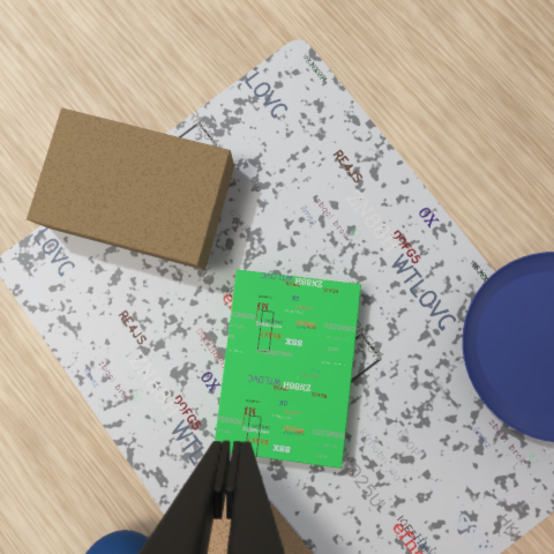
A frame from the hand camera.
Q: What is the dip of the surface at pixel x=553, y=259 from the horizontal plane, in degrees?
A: 36 deg
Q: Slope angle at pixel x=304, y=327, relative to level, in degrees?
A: 0 deg
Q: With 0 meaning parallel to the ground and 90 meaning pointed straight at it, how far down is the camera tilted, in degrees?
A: 85 deg
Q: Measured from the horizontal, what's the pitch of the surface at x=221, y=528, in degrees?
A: 0 deg
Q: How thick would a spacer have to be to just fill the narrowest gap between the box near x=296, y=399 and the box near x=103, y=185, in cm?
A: 2.8 cm
